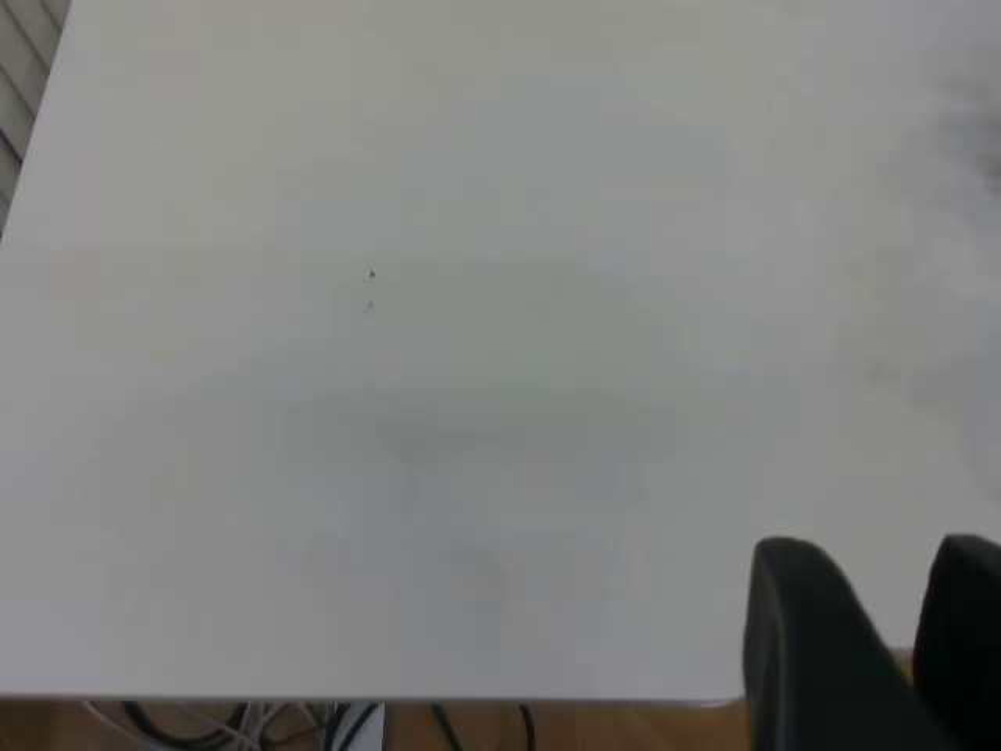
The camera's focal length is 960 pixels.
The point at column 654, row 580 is 0.0 inches above the table.
